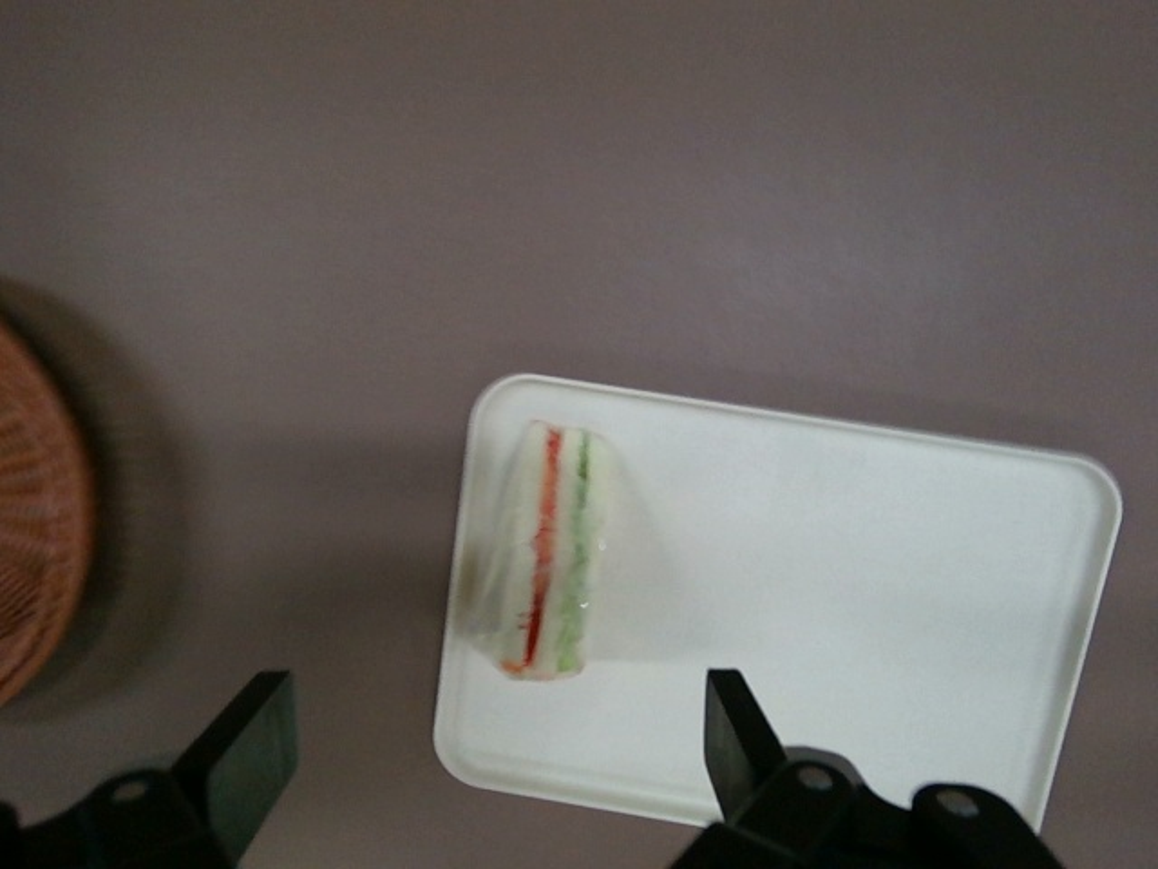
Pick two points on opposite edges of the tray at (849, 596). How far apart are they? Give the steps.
Actual span ≈ 38.7 cm
Opposite edges: (451, 575), (1081, 670)
Apparent span = √((1081 − 451)² + (670 − 575)²) = 637 px
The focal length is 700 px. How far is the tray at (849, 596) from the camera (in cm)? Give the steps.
Distance from the camera = focal length × actual span ÷ apparent span = 700 × 38.7 ÷ 637 = 42.5 cm
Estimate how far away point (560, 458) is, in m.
0.424
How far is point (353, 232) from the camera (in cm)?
41.9
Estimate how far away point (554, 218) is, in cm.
41.1
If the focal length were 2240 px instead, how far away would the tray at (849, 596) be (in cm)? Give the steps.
Distance from the camera = focal length × actual span ÷ apparent span = 2240 × 38.7 ÷ 637 = 136.1 cm
